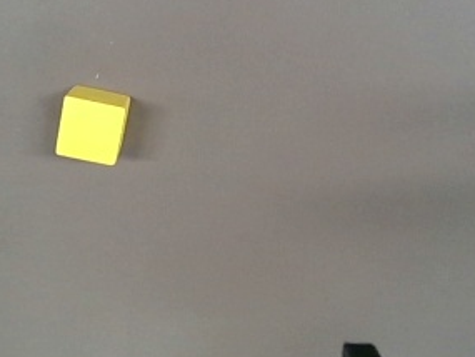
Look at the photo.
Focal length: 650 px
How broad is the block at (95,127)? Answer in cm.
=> roughly 5.4 centimeters
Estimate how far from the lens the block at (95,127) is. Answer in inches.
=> roughly 20.3 inches
